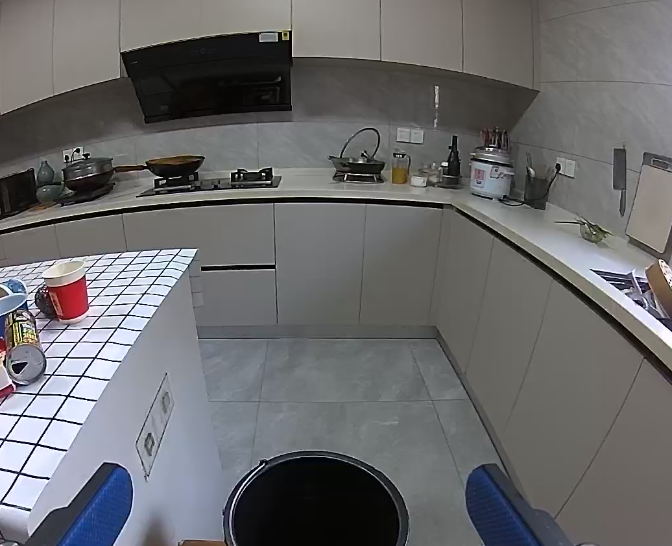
> How far does the point at (91, 465) lie from the point of view of this shot? Reply in plain English.
It's roughly 31.8 cm from the lens.
> Compute the depth of the point at (540, 64) in camera coordinates. Reply in plain English.
It's about 179.2 cm away.
> So how far is the point at (317, 406) from the point at (497, 299)? Reply in plain English.
Approximately 85.9 cm.
> Check whether the distance from the camera to the black bucket near (318, 537) is below 100 cm.
yes
> How much depth separates the point at (155, 522) from the point at (317, 406)? Reply in plain English.
Roughly 111.2 cm.
> For my depth test, please say which of the point at (332, 222) and the point at (497, 299) is the farther object. Reply in plain English.
It's the point at (332, 222).
